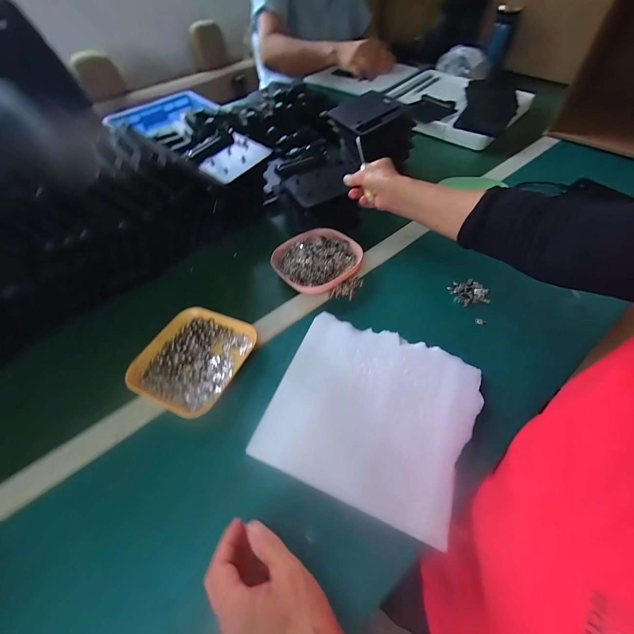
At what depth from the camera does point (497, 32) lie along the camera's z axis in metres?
0.883

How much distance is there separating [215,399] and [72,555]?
20.5 cm

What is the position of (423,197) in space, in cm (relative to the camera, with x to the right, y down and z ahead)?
(15.0, -16.8, 43.1)

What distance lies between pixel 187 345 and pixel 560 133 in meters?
0.944

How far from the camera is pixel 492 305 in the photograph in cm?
47.1

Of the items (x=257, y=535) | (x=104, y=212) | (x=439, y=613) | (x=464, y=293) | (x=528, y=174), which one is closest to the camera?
(x=257, y=535)

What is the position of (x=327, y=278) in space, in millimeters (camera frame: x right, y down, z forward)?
(18, -61, 493)

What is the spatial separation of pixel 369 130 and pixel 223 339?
1.443 feet

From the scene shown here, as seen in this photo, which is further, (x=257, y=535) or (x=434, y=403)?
(x=434, y=403)

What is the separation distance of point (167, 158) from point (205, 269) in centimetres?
18.3

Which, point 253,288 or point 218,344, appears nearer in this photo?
point 218,344

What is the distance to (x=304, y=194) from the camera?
52.7 cm

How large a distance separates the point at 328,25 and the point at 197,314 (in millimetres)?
1072

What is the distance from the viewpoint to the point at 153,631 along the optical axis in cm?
29.3

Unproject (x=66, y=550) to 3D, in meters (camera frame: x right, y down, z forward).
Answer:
(-0.262, 0.245, 0.322)

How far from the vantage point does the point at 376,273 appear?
0.510 metres

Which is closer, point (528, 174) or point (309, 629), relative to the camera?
point (309, 629)

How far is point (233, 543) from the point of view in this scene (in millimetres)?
264

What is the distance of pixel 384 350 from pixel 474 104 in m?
0.851

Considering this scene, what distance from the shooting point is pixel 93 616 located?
0.295 meters

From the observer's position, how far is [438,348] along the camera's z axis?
1.374ft

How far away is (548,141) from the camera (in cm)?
71.6

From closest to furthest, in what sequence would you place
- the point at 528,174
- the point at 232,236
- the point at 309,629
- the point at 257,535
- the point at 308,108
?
the point at 309,629 → the point at 257,535 → the point at 232,236 → the point at 528,174 → the point at 308,108
